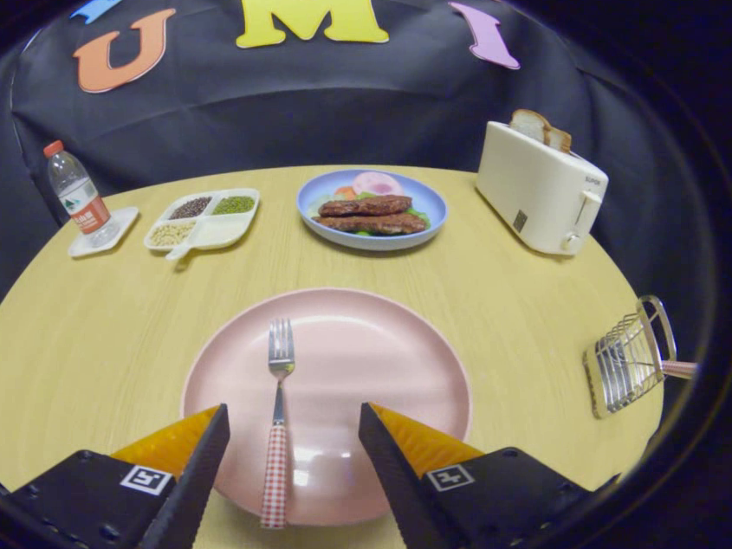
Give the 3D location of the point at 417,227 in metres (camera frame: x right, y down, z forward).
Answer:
(0.061, -0.063, 0.320)

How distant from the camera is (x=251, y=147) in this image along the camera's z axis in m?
0.567

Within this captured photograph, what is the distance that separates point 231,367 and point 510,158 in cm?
48.0

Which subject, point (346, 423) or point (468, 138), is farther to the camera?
point (468, 138)

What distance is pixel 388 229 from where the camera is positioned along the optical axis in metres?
0.324

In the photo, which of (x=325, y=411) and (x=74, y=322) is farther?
(x=74, y=322)

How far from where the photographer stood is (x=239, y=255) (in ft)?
1.046

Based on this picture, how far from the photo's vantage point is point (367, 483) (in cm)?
13.4

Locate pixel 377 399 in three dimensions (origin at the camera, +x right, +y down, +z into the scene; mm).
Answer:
(13, 106, 190)

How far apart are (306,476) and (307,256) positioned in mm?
263

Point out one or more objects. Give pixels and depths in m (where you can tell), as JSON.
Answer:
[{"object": "wire cutlery holder", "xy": [626, 363]}, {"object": "pink plate", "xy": [379, 363], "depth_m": 0.215}, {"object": "water bottle", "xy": [78, 194]}, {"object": "cream toaster", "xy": [540, 190]}, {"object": "small white coaster", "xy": [125, 222], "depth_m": 0.343}]

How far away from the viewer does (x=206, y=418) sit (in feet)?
0.346

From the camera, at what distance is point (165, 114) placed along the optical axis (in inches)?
16.93

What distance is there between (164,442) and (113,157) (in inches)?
32.44

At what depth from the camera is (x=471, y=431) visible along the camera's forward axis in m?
0.175

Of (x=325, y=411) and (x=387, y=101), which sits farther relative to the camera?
(x=387, y=101)

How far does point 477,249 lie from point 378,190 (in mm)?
188

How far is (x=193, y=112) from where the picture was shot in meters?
0.455
